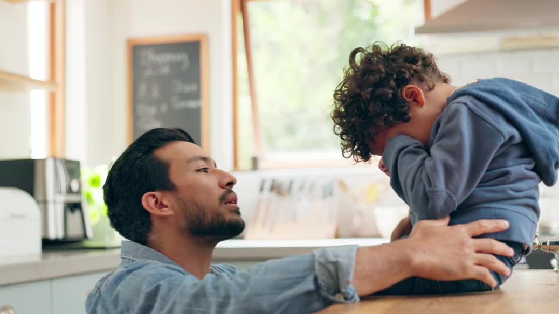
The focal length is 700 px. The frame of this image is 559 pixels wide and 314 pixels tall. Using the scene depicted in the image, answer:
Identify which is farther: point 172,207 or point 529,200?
point 172,207

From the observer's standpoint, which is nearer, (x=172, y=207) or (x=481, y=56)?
(x=172, y=207)

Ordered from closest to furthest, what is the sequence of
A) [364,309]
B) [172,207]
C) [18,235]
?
1. [364,309]
2. [172,207]
3. [18,235]

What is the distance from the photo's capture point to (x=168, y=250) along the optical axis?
1.31 m

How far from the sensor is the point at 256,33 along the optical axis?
4.41m

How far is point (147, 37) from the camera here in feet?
14.3

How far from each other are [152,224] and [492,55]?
2882mm

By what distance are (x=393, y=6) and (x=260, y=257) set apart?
6.45 feet

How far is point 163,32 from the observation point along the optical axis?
4340 millimetres

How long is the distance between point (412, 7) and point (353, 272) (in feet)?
11.7

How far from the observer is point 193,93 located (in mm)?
4265

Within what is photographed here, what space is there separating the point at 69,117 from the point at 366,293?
12.0 feet

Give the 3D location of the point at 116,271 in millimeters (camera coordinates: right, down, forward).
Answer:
(-243, 172, 1055)

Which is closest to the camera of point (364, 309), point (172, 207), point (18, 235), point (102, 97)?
point (364, 309)

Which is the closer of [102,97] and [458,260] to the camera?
[458,260]

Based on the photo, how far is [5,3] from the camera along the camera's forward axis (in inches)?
145

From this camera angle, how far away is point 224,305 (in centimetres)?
85

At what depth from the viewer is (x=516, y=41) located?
3393mm

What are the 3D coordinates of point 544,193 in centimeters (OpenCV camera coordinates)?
(136, 19, 357)

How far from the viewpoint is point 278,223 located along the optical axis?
3734 millimetres

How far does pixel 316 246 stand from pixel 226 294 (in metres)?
2.08

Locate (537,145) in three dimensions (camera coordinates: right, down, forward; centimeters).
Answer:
(37, -2, 101)

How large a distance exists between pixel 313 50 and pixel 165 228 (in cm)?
315
